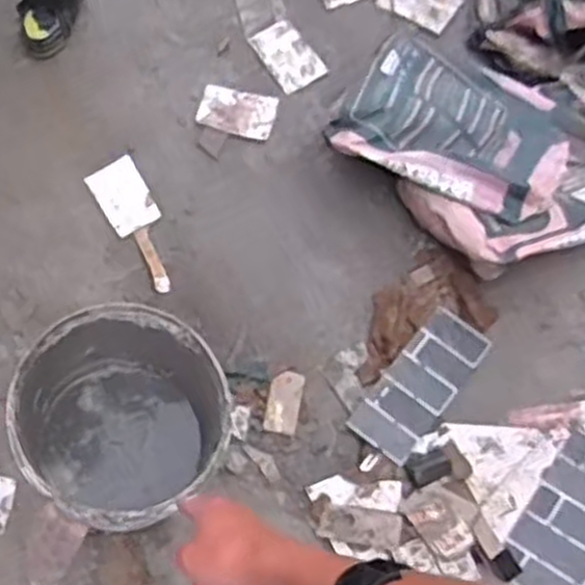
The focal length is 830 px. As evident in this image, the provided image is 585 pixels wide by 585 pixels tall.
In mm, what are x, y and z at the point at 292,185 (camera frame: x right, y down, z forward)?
(-9, -202, 1684)

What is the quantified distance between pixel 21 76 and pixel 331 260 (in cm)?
73.6

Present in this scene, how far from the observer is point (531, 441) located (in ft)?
5.050

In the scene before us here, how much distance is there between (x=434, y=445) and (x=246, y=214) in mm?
550

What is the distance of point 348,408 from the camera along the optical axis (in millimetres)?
1524

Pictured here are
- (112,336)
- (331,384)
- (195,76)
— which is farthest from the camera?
(195,76)

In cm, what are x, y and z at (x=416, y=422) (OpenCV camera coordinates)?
(21.1, 23.5, 153.1)

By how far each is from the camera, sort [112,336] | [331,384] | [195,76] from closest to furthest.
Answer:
[112,336] < [331,384] < [195,76]

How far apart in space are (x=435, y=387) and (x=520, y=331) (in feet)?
0.621

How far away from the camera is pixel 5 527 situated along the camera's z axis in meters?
1.362

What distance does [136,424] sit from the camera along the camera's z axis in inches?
53.40

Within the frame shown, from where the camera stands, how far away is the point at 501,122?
1.692 m

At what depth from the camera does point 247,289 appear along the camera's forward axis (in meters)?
1.585

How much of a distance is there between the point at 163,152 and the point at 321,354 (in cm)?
50.6

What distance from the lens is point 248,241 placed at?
5.313 ft

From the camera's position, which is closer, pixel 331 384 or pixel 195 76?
pixel 331 384

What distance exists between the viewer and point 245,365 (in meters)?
1.539

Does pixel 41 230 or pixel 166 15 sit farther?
pixel 166 15

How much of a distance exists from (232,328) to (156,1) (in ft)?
2.409

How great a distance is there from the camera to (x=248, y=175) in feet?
5.500

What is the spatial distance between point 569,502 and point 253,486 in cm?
52.9

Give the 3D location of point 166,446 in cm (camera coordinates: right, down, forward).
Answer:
(-20.7, 25.4, 134.1)

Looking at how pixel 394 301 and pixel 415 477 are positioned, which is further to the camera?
pixel 394 301
